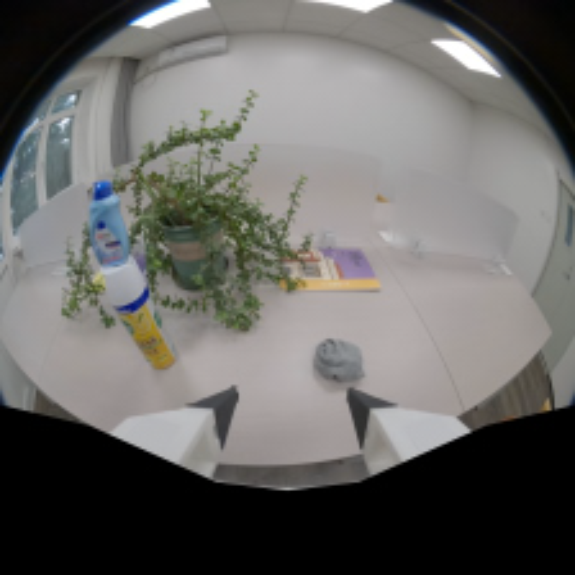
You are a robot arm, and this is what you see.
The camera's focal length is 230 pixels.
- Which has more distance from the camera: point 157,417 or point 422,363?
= point 422,363
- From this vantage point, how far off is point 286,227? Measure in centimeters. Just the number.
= 46.2
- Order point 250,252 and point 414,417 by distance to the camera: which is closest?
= point 414,417
